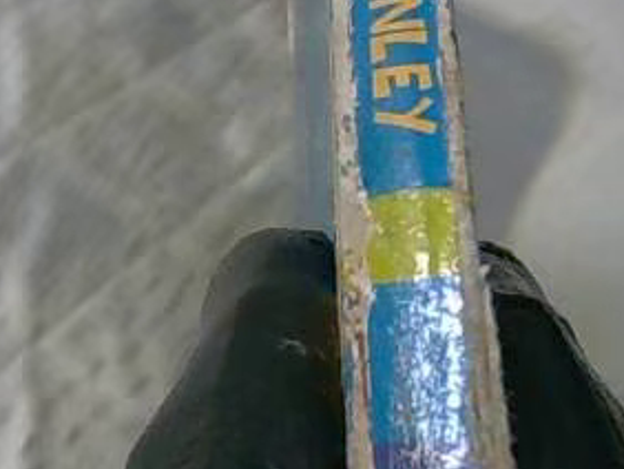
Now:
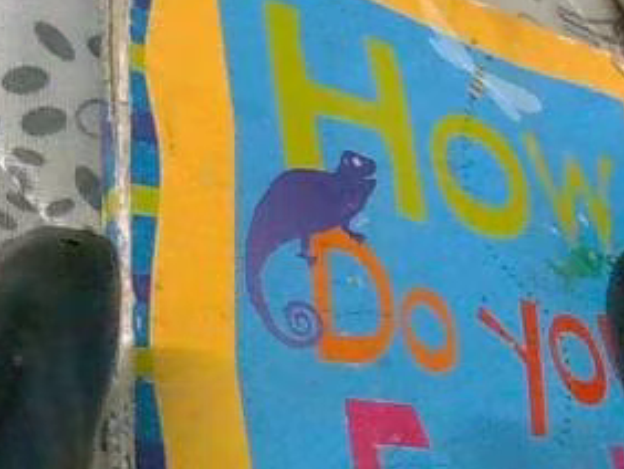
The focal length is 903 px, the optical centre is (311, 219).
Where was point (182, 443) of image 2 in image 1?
out of view
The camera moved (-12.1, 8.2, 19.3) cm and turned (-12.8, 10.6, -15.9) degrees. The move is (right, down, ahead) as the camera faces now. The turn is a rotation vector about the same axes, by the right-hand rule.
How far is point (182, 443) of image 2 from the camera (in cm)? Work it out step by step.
Match in image 1: out of view, so can't triangulate
Depth by eye ≈ 14.0 cm
